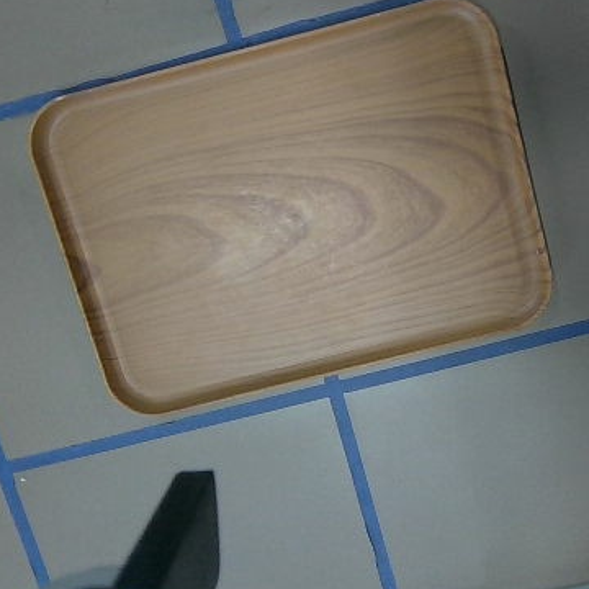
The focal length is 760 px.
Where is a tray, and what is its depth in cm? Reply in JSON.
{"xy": [305, 205], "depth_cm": 50.0}
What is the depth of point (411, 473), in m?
0.536
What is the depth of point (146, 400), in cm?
52.2
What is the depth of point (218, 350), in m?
0.517
